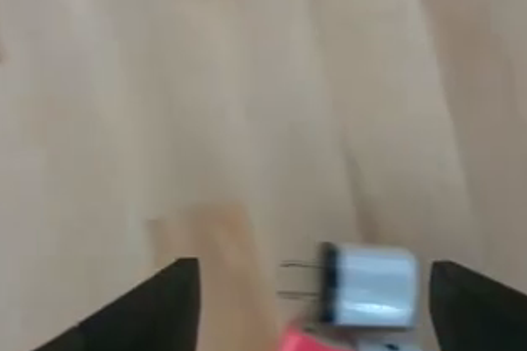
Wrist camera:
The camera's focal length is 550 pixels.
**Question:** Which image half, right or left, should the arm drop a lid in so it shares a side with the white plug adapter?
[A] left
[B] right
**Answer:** B

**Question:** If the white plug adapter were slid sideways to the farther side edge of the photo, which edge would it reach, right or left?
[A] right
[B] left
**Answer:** B

